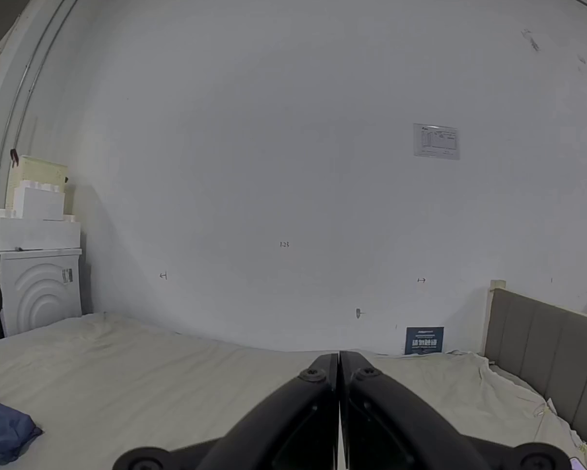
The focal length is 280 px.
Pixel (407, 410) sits six centimetres from the camera.
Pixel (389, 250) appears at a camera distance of one hundred thirteen centimetres.
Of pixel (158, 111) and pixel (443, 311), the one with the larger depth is pixel (158, 111).
